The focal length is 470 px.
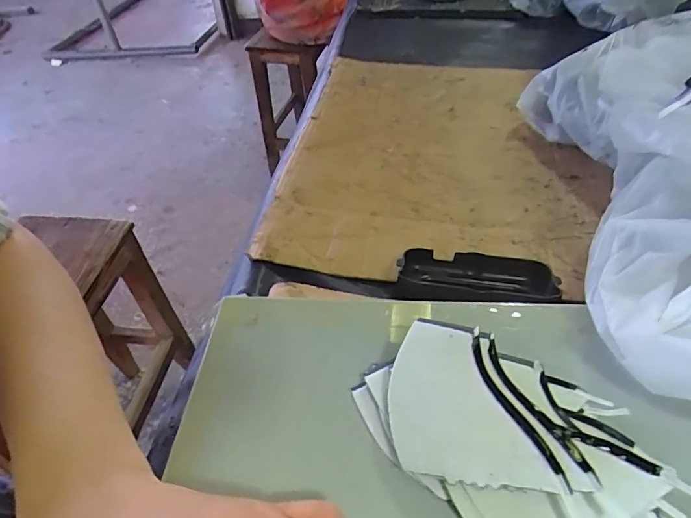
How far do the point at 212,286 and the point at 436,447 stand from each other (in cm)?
120.3

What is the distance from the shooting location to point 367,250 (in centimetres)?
39.2

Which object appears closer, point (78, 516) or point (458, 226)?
point (78, 516)

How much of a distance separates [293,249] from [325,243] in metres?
0.028

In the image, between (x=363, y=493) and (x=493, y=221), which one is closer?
(x=363, y=493)

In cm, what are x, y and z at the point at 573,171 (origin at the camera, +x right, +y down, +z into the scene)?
(22.8, -8.7, 46.8)

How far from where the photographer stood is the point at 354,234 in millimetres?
407

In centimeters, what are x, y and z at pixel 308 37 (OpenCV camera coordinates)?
(-9.7, -58.7, 123.9)

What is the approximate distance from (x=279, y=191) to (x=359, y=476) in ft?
0.973

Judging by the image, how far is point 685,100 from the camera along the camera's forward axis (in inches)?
11.00

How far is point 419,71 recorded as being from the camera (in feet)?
2.142

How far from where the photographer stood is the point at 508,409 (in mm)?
218

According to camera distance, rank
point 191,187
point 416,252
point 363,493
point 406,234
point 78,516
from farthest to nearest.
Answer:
point 191,187 > point 406,234 > point 416,252 > point 363,493 > point 78,516

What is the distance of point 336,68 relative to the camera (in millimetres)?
658

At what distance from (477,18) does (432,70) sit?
19.2 centimetres

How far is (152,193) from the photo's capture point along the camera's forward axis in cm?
167.9

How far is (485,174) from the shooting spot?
18.35 inches

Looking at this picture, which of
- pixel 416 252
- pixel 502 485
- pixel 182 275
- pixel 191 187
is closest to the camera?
pixel 502 485

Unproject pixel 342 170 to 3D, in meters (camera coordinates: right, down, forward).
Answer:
(-0.003, -0.090, 0.477)

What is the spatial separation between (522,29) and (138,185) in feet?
4.716

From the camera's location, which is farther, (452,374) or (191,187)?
(191,187)

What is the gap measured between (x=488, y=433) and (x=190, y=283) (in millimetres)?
1241

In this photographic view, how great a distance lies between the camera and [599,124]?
0.435m
